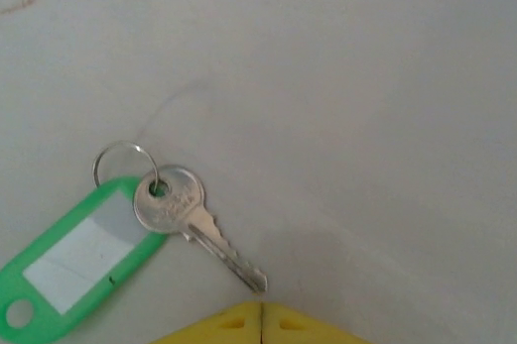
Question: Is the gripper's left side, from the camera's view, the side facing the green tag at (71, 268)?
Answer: yes

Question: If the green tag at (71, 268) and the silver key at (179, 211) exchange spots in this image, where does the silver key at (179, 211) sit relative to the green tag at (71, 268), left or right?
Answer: left

